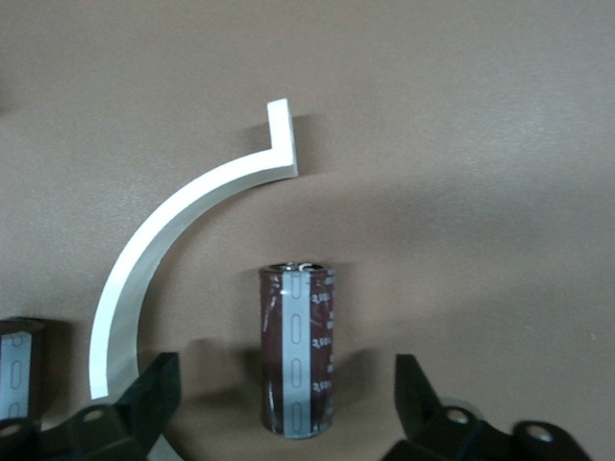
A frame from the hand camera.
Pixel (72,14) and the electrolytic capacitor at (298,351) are 16.6 centimetres apart.
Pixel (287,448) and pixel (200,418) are 4.1 centimetres apart.
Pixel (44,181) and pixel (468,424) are 18.3 centimetres apart.
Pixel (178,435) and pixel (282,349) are 7.5 centimetres apart.
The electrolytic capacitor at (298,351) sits 13.3 centimetres from the camera.
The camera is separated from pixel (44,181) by 15.8 centimetres.
